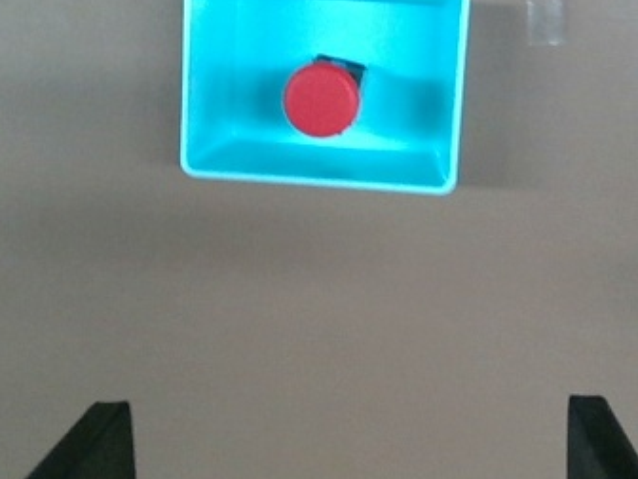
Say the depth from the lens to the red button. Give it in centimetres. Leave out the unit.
36.8
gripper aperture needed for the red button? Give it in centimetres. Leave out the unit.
3.8
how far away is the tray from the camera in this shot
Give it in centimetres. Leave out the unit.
45.0
